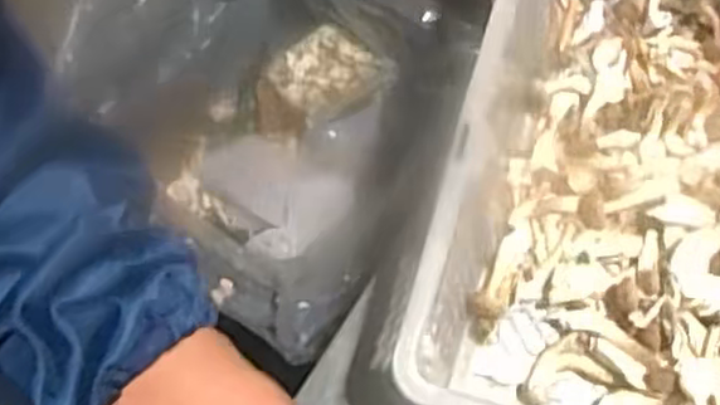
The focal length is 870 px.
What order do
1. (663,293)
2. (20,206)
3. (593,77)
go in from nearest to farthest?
(20,206)
(663,293)
(593,77)

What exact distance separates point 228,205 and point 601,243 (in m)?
0.608

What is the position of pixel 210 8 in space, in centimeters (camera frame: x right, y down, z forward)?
(-17.8, -23.9, 109.3)

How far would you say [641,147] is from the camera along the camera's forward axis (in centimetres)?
66.0

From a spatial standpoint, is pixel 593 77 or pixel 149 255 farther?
pixel 593 77

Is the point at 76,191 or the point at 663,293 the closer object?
the point at 76,191

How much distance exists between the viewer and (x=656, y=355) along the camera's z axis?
0.591 meters

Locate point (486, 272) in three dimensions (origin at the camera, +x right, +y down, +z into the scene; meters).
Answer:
(0.097, 0.053, 0.660)

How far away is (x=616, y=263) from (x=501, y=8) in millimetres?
215

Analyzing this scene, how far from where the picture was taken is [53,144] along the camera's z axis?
1.343 ft

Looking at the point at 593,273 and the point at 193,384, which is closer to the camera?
the point at 193,384

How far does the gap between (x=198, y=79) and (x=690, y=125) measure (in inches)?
28.42

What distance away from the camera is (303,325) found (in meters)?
0.794

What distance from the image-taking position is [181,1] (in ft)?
3.565

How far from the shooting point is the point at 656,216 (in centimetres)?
62.1

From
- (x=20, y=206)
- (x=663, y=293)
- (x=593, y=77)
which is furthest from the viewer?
(x=593, y=77)

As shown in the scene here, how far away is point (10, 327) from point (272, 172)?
76.3 cm

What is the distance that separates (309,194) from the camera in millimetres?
1117

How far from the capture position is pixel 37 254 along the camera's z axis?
39.7 centimetres

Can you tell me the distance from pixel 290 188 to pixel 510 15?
59.3 cm

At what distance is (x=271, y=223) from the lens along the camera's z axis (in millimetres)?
1120

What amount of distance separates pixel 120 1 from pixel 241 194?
0.890 ft

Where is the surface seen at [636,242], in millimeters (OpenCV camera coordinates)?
(210, 30, 642)
